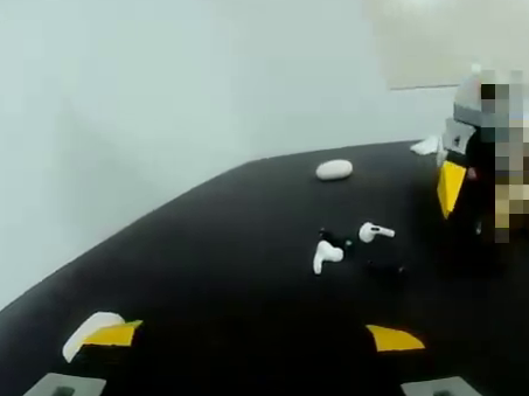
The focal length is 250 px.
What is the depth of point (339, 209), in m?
0.282
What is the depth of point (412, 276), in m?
0.144
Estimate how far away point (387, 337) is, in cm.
8.7
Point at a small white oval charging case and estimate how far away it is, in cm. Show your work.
Position in the image: (334, 169)
Opposite edges: (315, 169), (352, 169)
Size in the image = 352 - 315 = 37 px
Physical size: about 6.2 cm
Distance = focal length * physical size / size in the image = 250 * 6.2 / 37 = 41.9 cm
